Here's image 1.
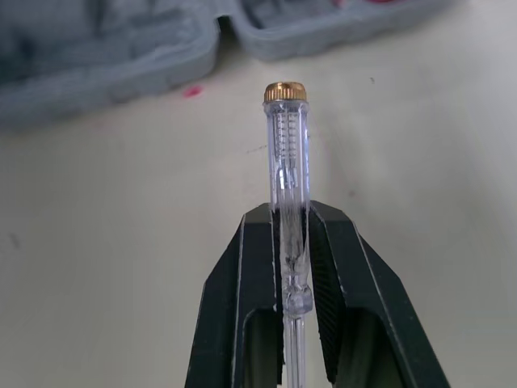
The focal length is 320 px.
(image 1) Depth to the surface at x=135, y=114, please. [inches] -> around 5.3 inches
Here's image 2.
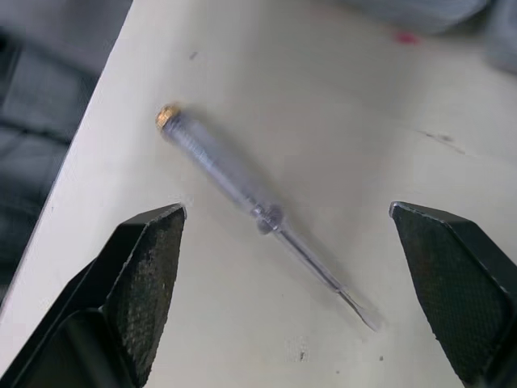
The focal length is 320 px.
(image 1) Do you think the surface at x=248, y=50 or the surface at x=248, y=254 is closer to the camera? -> the surface at x=248, y=254
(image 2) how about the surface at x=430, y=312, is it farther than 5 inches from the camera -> no
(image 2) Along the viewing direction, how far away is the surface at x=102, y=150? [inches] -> around 5.5 inches
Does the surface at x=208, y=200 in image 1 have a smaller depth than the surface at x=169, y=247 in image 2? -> no
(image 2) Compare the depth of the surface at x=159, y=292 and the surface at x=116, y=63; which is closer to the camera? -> the surface at x=159, y=292
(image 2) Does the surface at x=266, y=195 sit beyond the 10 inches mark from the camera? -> no
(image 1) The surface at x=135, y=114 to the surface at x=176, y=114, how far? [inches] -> around 0.7 inches
